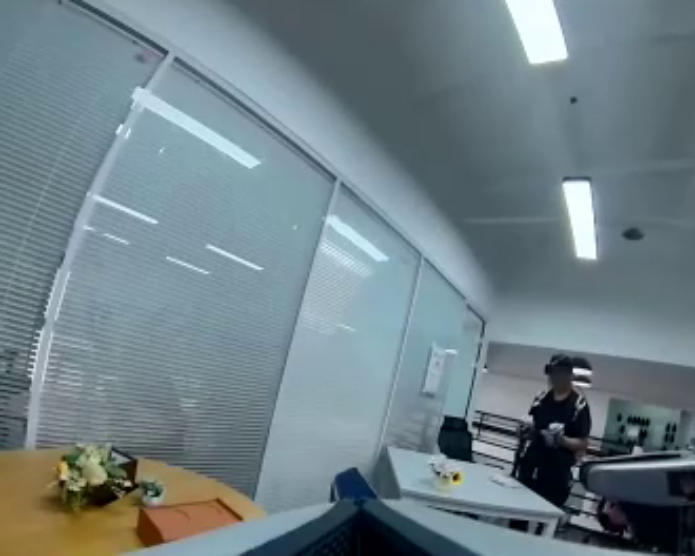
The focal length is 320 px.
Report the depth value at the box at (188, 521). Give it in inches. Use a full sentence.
The box at (188, 521) appears at a camera distance of 23.7 inches.
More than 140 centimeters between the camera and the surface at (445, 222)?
Yep.
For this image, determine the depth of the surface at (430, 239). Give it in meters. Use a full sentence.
The distance from the camera to the surface at (430, 239) is 2.830 meters.
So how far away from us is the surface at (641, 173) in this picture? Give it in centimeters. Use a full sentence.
Looking through the camera, the surface at (641, 173) is about 235.9 centimeters away.
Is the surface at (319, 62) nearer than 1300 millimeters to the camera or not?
Nope.
